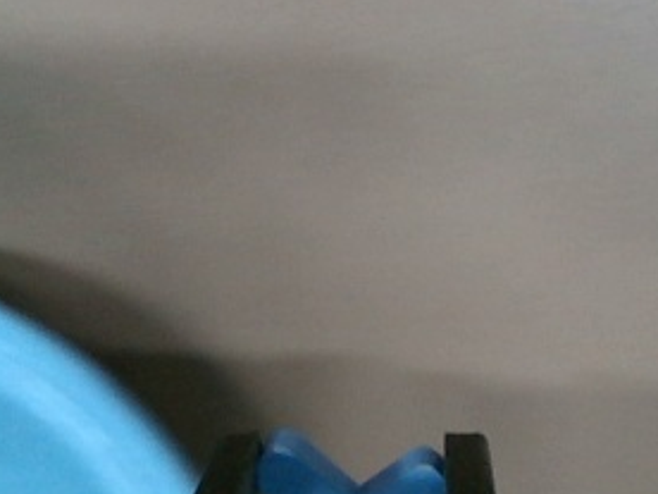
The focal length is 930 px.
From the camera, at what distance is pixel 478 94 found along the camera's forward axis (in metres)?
0.205

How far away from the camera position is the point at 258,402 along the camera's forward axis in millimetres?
226

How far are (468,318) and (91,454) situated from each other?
0.089m

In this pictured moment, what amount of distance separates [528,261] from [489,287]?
0.035ft

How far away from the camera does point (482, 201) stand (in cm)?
21.1

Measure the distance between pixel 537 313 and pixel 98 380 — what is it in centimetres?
10.0

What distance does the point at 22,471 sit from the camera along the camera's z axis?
217 millimetres

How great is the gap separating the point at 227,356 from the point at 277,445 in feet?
0.231

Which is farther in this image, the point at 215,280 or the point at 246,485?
the point at 215,280

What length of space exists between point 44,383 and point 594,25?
0.477 feet

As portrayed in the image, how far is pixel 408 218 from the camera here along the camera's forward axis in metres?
0.213

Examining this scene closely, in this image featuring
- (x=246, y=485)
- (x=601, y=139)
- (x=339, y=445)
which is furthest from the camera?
(x=339, y=445)

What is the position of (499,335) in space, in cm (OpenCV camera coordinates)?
(4.0, 2.1, 21.9)

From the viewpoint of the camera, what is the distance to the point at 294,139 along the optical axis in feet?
0.692

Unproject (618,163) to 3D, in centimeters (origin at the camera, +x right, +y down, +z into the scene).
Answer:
(6.7, -1.9, 20.7)

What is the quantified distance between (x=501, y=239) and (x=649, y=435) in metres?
0.061

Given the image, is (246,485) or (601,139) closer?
(246,485)

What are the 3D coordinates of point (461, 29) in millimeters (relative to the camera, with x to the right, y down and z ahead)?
(30, -49, 202)

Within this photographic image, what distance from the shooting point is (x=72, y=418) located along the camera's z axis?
21.3 cm

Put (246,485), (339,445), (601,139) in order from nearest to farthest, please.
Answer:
(246,485) < (601,139) < (339,445)

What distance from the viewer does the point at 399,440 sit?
0.742 feet

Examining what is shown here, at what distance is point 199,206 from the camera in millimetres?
216
